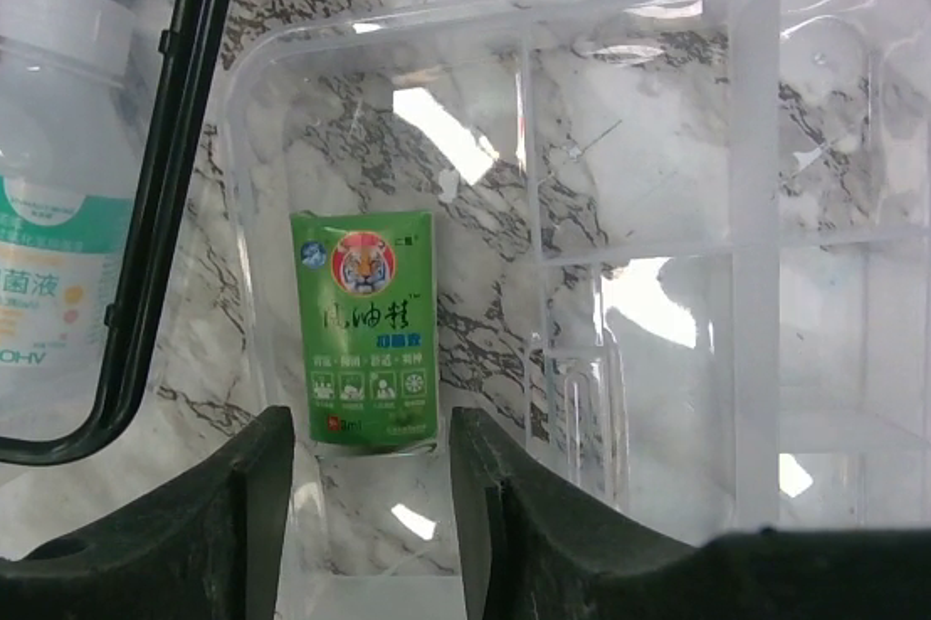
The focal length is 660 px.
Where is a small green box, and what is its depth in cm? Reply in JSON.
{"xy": [367, 266], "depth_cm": 15.5}
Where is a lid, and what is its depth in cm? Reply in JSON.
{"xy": [49, 14], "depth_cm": 14.6}
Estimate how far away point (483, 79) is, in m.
0.17
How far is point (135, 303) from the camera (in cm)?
11.6
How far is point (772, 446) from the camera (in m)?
0.17
